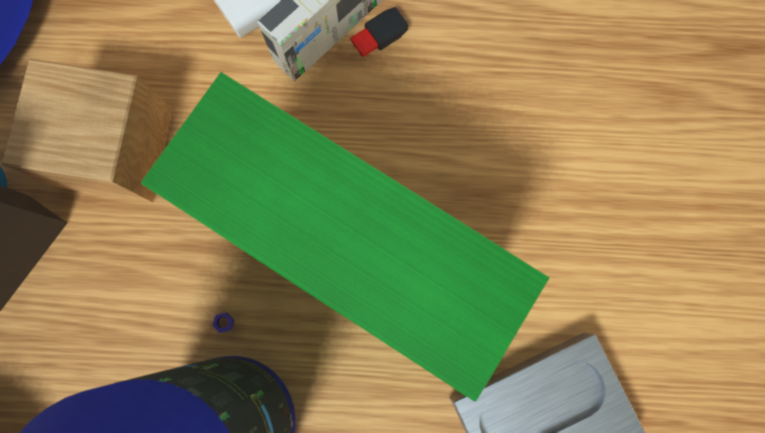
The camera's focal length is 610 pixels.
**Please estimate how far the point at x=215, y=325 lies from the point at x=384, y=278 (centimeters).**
15.1 cm

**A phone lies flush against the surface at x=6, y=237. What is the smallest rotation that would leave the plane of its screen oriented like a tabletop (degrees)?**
90 deg

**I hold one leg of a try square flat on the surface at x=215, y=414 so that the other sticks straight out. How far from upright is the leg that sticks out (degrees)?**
89 deg

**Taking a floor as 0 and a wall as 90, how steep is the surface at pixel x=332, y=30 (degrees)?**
90 deg

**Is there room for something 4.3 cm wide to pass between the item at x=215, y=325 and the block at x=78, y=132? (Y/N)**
Y

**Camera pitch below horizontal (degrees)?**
81 deg

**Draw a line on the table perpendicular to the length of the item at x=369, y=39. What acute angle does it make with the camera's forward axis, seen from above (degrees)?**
35 deg

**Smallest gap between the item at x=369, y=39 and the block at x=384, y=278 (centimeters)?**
7.6 cm

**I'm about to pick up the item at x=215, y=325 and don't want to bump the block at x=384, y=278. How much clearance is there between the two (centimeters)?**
3.6 cm

